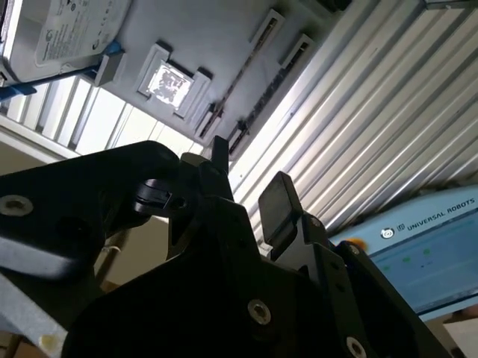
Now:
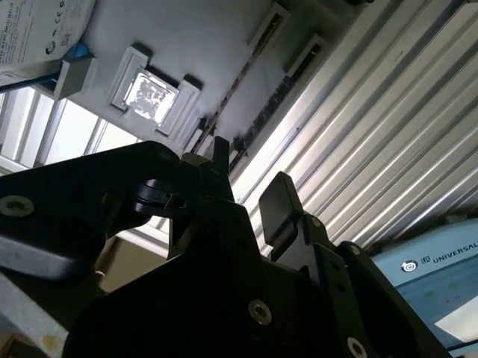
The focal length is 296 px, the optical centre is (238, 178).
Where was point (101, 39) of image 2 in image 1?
[131, 38]
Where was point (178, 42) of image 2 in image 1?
[194, 41]
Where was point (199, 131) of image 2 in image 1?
[209, 114]
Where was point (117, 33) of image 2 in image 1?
[144, 33]
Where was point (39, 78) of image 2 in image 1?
[85, 69]
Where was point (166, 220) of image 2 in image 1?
hidden
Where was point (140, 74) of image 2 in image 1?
[162, 66]
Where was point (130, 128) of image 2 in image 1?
[152, 112]
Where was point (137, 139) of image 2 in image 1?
[156, 122]
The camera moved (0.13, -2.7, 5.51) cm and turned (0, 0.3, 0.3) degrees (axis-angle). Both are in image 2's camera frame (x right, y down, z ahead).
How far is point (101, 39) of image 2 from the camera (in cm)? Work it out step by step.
Match in image 1: (131, 38)
Lens distortion: small
Corrected for the turn = (131, 38) rotated by (0, -0.3, -0.3) degrees = (129, 38)
Parallax in x = 129 − 101 = 28 px
Pixels from centre = 129 − 238 = -109 px
Depth = (focal length × move right − pixels from centre × move ahead) ÷ parallax = (296 × 0.13 − (-109) × 5.51) ÷ 28 = (38.48 − (-600.59)) ÷ 28 = 639.07 ÷ 28 = 22.8 cm
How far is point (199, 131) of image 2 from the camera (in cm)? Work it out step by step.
Match in image 1: (209, 114)
Lens distortion: small
Corrected for the turn = (209, 114) rotated by (0, -0.3, -0.3) degrees = (207, 114)
Parallax in y = 114 − 131 = -17 px
Pixels from centre = 114 − 178 = -64 px
Depth = (focal length × move down − pixels from centre × move ahead) ÷ parallax = (296 × (-2.7) − (-64) × 5.51) ÷ (-17) = (-799.2 − (-352.64)) ÷ (-17) = -446.56 ÷ (-17) = 26.3 cm
